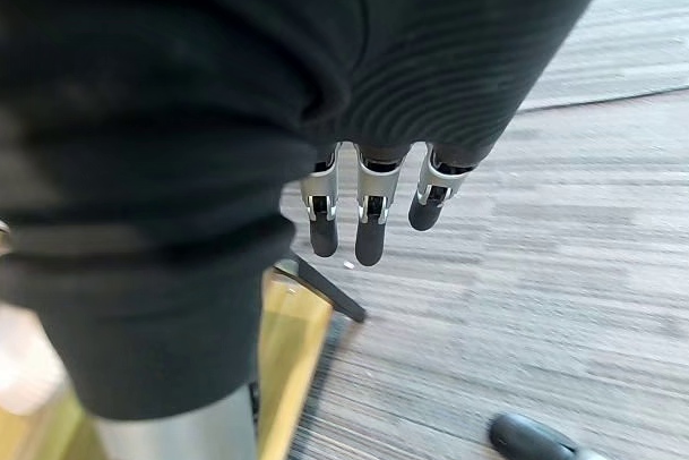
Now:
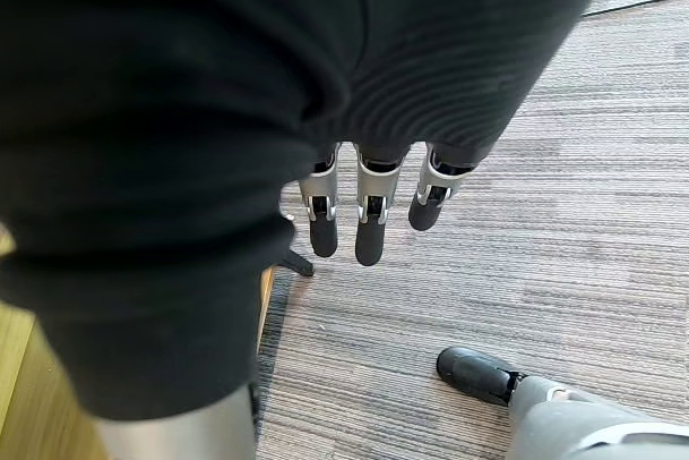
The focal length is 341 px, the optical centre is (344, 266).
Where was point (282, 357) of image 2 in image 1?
[326, 400]
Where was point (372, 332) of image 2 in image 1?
[420, 386]
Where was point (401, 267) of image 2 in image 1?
[455, 323]
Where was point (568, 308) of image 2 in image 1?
[639, 386]
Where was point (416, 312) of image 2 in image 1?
[469, 371]
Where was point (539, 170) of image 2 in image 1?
[609, 238]
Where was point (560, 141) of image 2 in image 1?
[633, 210]
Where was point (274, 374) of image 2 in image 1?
[316, 416]
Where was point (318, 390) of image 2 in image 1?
[360, 439]
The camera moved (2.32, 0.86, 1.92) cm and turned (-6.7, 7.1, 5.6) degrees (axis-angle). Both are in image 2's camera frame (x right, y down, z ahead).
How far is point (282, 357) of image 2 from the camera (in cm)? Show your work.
Same point in image 1: (326, 400)
Lens distortion: small
Corrected for the turn = (326, 400) rotated by (6.7, -7.1, -5.6) degrees = (296, 360)
Disparity in x = 296 - 282 = 14 px
Pixels from centre = 296 - 344 = -48 px
Depth = (focal length * move right - pixels from centre * move ahead) / disparity = (341 * 2.32 - (-48) * 1.92) / 14 = (791.12 - (-92.16)) / 14 = 883.28 / 14 = 63.1 cm
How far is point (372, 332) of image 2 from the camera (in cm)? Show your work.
Same point in image 1: (420, 386)
Lens distortion: small
Corrected for the turn = (420, 386) rotated by (6.7, -7.1, -5.6) degrees = (384, 335)
Disparity in x = 384 - 372 = 12 px
Pixels from centre = 384 - 344 = 40 px
Depth = (focal length * move right - pixels from centre * move ahead) / disparity = (341 * 2.32 - 40 * 1.92) / 12 = (791.12 - 76.8) / 12 = 714.32 / 12 = 59.5 cm
